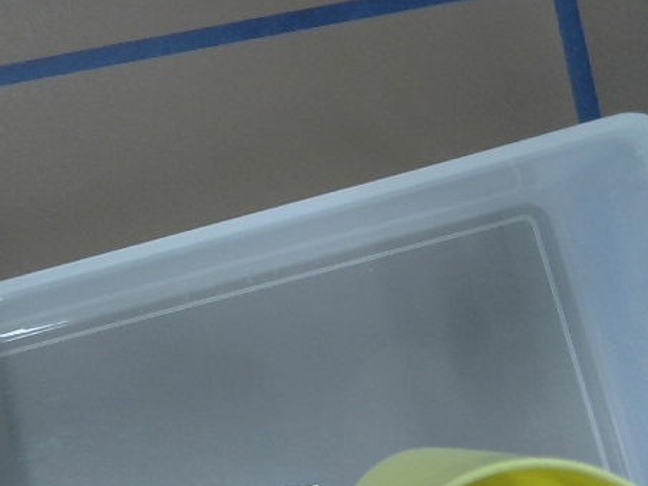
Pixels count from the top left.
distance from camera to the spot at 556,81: 30.3 centimeters
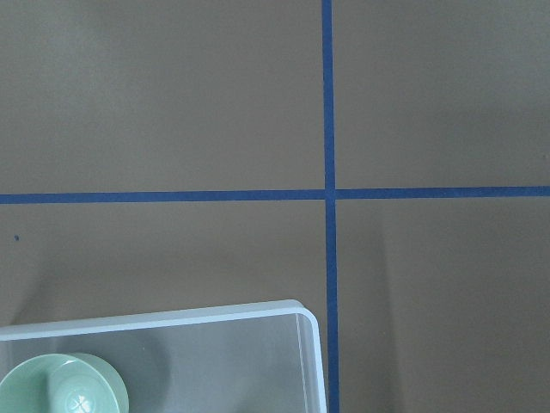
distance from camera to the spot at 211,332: 38.6 centimeters
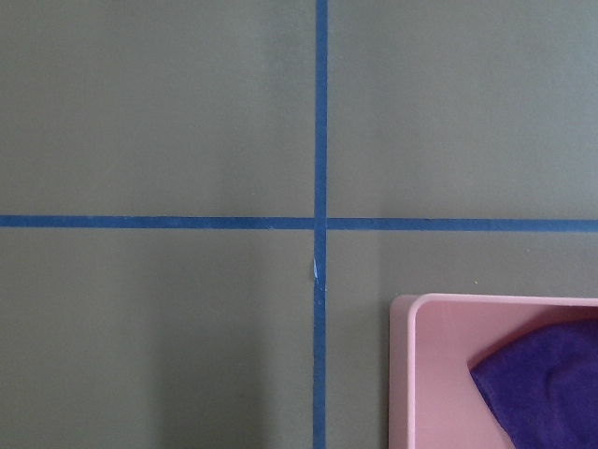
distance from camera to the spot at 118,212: 36.4 centimeters
